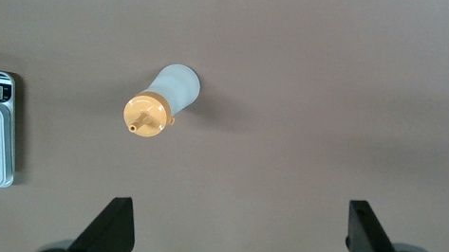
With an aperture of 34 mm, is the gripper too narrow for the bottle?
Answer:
Yes
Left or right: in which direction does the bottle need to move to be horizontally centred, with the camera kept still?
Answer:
Right
